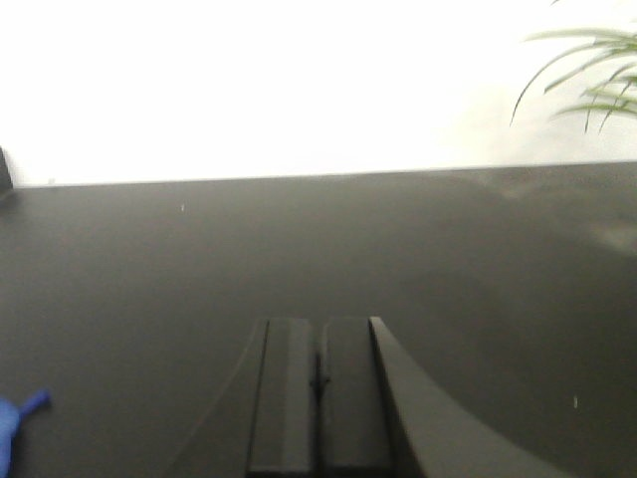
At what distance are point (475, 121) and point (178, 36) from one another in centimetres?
49.2

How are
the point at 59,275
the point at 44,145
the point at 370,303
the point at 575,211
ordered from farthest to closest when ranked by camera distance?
1. the point at 44,145
2. the point at 575,211
3. the point at 59,275
4. the point at 370,303

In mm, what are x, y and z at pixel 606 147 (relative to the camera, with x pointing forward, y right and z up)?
(876, 506, 129)

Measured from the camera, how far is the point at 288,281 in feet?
1.69

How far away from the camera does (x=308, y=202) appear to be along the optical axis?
719 millimetres

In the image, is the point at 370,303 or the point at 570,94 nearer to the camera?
the point at 370,303

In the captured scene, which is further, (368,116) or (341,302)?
(368,116)

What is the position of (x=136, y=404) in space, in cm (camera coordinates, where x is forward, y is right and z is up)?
(35.7, -12.9, -13.1)

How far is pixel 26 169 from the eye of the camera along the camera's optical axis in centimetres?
79.4

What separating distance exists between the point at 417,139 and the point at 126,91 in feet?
1.54

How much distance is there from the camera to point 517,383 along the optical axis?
37.2 cm

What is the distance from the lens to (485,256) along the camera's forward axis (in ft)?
1.85

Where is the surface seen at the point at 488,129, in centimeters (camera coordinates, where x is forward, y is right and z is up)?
(84.5, 28.9, 15.6)

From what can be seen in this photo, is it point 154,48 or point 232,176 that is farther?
point 232,176

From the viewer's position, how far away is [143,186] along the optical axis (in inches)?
31.04

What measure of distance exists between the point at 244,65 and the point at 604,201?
1.861ft

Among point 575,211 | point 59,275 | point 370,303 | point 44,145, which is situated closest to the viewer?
point 370,303

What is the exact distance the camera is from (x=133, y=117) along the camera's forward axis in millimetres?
777

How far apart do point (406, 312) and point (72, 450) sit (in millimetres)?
286

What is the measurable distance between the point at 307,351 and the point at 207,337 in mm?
351

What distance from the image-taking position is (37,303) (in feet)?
1.58

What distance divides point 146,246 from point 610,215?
0.61m

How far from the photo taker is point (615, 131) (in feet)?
2.84
